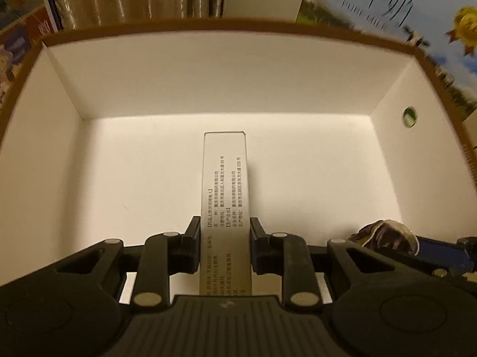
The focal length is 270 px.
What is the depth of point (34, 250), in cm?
15.0
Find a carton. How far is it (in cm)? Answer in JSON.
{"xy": [224, 182], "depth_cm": 14.9}
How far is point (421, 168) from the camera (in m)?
0.213
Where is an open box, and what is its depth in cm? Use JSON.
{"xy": [32, 131], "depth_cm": 16.3}
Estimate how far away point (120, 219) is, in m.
0.219
